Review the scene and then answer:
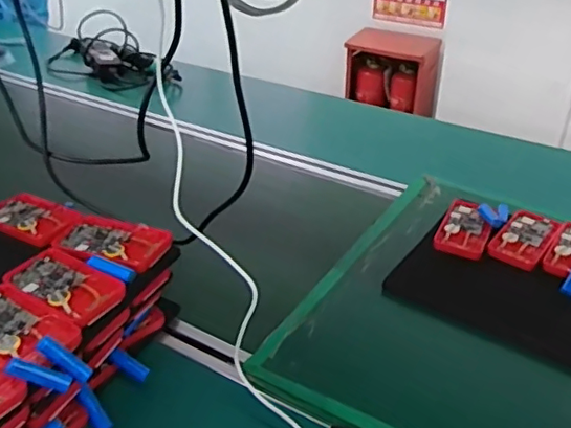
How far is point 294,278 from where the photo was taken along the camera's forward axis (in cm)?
105.1

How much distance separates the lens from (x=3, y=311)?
22.40 inches

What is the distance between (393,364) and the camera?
0.69 meters

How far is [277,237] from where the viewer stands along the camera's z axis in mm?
1036

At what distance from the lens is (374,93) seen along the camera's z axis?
2444 millimetres

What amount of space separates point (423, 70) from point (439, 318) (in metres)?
1.74

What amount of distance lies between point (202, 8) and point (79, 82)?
40.39 inches

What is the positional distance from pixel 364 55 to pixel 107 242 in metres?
1.93

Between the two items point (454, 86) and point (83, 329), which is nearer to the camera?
point (83, 329)

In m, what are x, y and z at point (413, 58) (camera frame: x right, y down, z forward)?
(0.495, -0.601, 2.287)

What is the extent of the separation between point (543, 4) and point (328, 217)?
4.375 ft

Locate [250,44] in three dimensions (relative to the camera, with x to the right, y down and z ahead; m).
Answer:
(-0.147, -0.740, 2.603)

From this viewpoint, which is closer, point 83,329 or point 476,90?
point 83,329

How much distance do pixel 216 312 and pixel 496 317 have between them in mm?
385

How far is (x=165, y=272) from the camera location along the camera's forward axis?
2.108 ft

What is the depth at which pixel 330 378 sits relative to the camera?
0.65m

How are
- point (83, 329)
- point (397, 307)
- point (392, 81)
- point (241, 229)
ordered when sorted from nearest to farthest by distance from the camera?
point (83, 329) → point (397, 307) → point (241, 229) → point (392, 81)

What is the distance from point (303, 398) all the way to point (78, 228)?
12.20 inches

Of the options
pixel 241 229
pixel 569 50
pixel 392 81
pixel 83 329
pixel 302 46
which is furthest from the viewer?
pixel 302 46

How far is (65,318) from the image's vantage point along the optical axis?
55.7 centimetres

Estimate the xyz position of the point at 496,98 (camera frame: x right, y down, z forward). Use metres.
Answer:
(0.752, -0.410, 2.110)

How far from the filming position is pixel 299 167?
104.7cm

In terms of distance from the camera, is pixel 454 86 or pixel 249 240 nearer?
pixel 249 240
